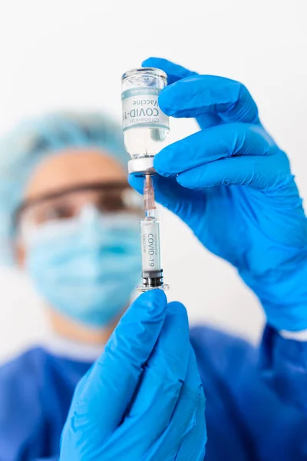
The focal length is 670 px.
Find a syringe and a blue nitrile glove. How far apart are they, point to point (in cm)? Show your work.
Syringe: at (150, 242), depth ≈ 31.6 cm
Blue nitrile glove: at (140, 393), depth ≈ 31.3 cm
Offset across the image ≈ 7.1 cm
Depth offset = 31.6 - 31.3 = 0.3 cm
Total distance = √(offset across the image² + depth offset²) = √(7.1² + 0.3²) = 7.1 cm
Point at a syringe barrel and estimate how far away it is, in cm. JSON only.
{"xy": [150, 246], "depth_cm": 31.6}
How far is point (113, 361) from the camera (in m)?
0.31
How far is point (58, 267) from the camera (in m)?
0.44
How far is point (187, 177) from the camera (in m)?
0.32
